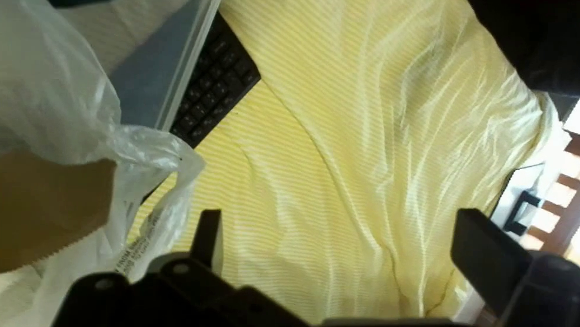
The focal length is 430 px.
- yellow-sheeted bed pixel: (350, 133)
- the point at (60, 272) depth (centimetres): 22.2
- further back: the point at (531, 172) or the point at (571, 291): point at (531, 172)
